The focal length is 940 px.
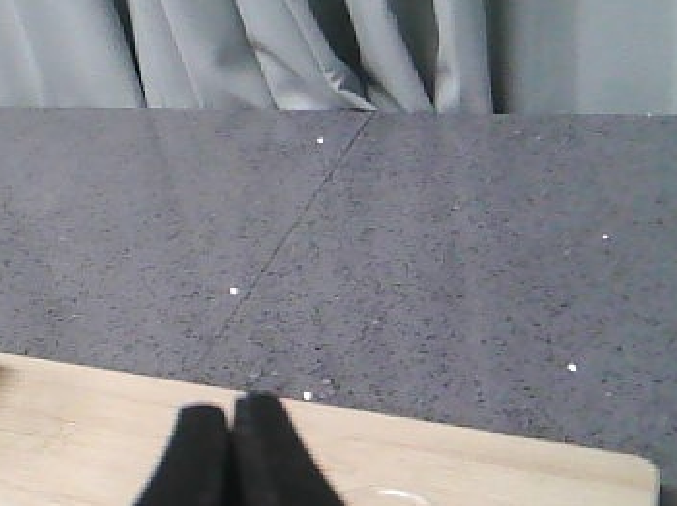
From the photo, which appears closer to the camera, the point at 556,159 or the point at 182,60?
the point at 556,159

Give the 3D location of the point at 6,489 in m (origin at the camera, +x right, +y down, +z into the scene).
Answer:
(-0.142, 0.101, 0.398)

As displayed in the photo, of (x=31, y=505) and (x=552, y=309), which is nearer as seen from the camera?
(x=31, y=505)

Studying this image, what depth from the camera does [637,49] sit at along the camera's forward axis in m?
0.633

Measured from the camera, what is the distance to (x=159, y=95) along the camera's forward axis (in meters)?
0.763

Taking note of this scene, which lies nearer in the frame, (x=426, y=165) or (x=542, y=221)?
(x=542, y=221)

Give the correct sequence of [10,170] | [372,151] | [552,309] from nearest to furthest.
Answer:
[552,309], [372,151], [10,170]

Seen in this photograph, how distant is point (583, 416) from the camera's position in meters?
0.419

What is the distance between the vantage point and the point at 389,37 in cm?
65.2

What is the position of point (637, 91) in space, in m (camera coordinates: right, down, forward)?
(0.195, -0.107, 0.648)

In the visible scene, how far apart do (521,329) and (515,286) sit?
3.5 cm

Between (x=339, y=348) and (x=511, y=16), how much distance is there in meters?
0.298

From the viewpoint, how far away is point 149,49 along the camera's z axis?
73.8 cm

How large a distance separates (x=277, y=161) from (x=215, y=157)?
0.050 metres

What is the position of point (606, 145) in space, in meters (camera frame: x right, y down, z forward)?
(0.165, -0.067, 0.609)

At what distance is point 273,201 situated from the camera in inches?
24.00

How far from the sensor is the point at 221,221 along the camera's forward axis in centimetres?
59.8

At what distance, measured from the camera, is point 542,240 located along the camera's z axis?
53.3 centimetres

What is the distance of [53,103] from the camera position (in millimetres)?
808

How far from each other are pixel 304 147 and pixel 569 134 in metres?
0.176

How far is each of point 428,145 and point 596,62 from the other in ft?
0.413

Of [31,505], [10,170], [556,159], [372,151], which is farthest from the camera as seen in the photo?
[10,170]

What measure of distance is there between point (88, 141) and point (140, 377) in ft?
1.101
